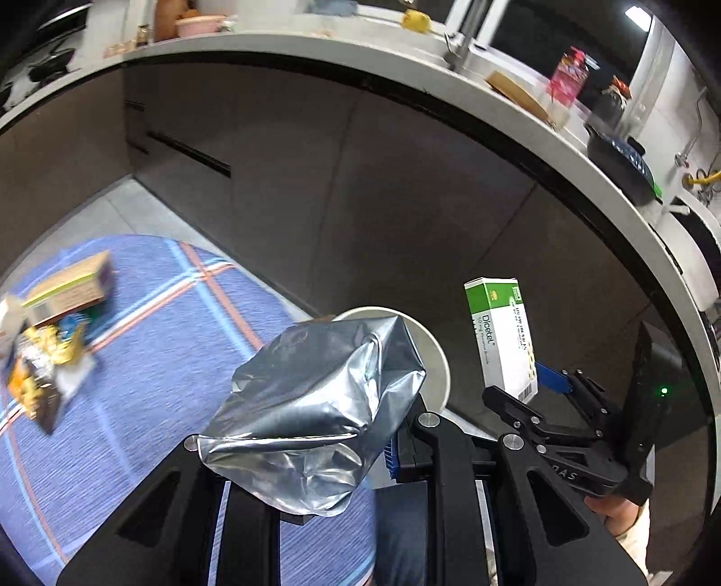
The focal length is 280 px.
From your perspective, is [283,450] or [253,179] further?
[253,179]

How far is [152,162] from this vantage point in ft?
2.935

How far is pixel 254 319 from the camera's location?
0.812 feet

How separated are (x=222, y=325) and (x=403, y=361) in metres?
0.199

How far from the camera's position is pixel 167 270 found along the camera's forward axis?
0.819 ft

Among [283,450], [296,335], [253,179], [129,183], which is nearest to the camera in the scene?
[283,450]

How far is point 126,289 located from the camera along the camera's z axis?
8.74 inches

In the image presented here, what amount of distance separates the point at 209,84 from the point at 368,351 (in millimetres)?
830

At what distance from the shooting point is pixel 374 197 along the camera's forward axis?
515mm

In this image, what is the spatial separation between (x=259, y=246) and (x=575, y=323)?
87.8 cm

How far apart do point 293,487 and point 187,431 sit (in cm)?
17.3

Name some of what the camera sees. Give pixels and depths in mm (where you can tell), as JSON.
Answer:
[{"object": "blue checked cloth", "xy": [158, 361], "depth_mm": 197}, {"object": "white round bin", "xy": [440, 361], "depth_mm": 397}, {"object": "curved worktop", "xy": [361, 59]}, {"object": "cardboard box", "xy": [72, 289]}, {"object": "crumpled silver foil bag", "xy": [325, 397], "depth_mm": 71}]

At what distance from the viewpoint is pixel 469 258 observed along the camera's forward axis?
0.485 metres

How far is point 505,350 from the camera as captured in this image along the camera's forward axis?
19.0 cm

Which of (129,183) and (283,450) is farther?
(129,183)

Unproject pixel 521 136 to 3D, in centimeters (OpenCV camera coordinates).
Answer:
(24.4, -24.2, 29.6)

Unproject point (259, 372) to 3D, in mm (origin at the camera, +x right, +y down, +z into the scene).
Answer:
(-32, 24, 88)

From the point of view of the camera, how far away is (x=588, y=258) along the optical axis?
1.123ft
